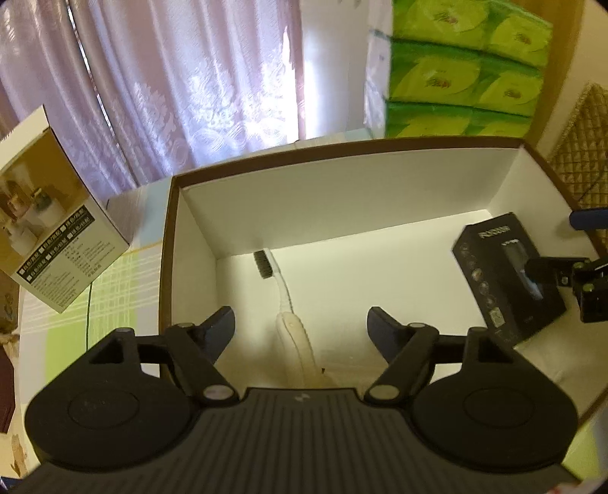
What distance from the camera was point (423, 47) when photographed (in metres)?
0.241

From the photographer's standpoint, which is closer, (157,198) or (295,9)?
(157,198)

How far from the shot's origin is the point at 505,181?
261 mm

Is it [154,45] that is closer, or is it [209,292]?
[209,292]

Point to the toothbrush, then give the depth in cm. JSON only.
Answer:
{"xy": [283, 293], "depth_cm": 25.8}

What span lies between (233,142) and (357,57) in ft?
2.193

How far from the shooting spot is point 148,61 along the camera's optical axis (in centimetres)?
79.5

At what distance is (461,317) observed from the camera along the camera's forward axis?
0.236 m

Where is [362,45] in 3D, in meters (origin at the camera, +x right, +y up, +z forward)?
(0.245, 0.797, 0.924)

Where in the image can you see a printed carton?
(57,228)

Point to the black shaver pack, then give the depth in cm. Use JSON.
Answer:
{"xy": [505, 277], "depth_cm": 20.7}

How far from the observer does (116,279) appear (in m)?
0.271

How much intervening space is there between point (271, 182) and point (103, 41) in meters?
1.061

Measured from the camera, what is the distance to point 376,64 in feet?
0.974

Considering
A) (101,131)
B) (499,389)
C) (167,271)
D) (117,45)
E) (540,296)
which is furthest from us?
(101,131)

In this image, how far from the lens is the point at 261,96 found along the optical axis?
1.078 metres

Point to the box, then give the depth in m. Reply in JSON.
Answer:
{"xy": [169, 243], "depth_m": 0.162}

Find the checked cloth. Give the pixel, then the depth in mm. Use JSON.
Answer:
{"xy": [114, 281], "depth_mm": 269}

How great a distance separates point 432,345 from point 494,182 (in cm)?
26.9

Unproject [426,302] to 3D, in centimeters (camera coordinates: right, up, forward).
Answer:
(11.9, -5.6, 24.7)

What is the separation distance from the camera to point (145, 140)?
101.0cm

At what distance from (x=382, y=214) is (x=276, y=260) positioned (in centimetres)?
11.5
